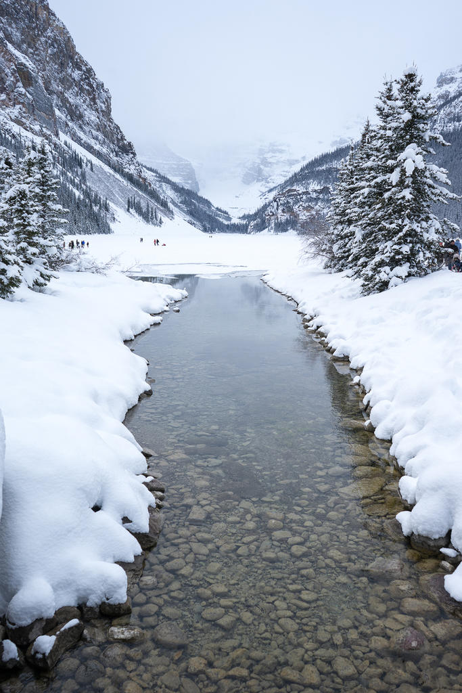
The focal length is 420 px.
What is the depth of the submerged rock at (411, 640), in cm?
415.2
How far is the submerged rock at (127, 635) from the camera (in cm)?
423.4
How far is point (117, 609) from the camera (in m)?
4.418
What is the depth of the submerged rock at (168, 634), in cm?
425.0
